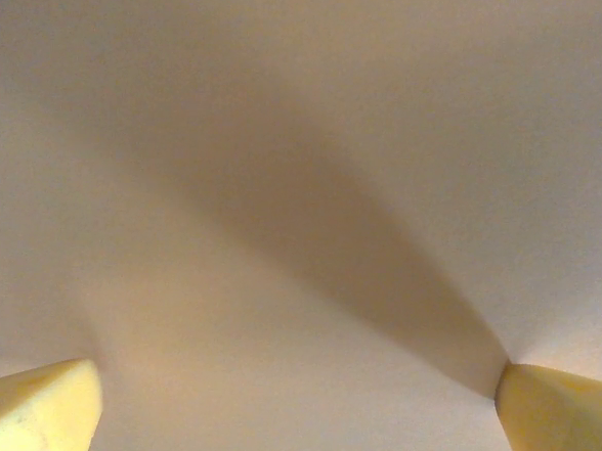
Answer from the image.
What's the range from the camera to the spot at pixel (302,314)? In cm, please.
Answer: ~9.0 centimetres
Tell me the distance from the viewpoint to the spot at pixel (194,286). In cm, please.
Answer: ~9.0 centimetres
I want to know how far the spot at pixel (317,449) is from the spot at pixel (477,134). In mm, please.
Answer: ~87 millimetres
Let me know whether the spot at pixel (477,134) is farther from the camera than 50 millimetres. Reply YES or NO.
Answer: YES
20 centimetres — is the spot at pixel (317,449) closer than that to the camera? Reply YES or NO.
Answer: YES
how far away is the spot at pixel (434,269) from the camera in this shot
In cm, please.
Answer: ~8.4 centimetres
